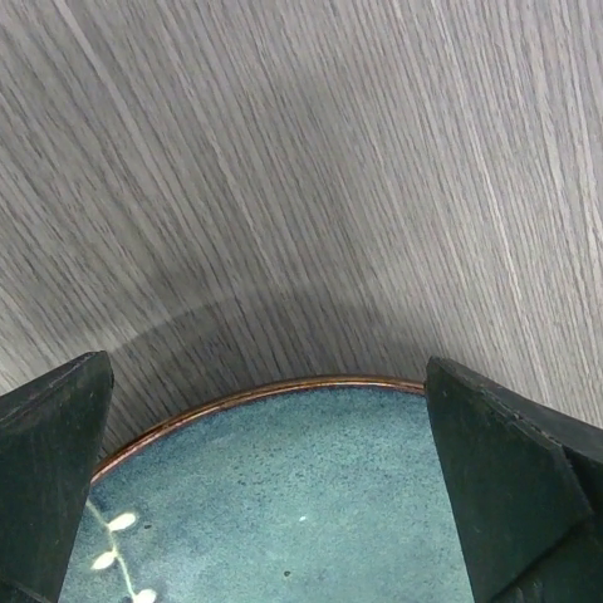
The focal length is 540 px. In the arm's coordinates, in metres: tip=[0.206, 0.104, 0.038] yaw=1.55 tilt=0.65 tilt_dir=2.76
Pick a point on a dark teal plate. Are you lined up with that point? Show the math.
Dark teal plate: pixel (274, 501)
Spot straight below the gripper: (243, 337)
Error right in the picture ≈ 0.008 m
Error up in the picture ≈ -0.058 m
Picture right, in the arm's axes = (cos(yaw), sin(yaw)) = (cos(1.55), sin(1.55)) = (0.021, 1.000)
Picture up, in the arm's axes = (-sin(yaw), cos(yaw)) = (-1.000, 0.021)
Move = error right × picture right + error up × picture up = 0.008 × (0.021, 1.000) + (-0.058) × (-1.000, 0.021) = (0.058, 0.007) m
Goal = tip + move = (0.206, 0.104) + (0.058, 0.007) = (0.264, 0.111) m
Distance to move = √(0.058² + 0.007²) = 0.058 m
Lined up (within 0.02 m)? 0.058 ≥ 0.02, so no
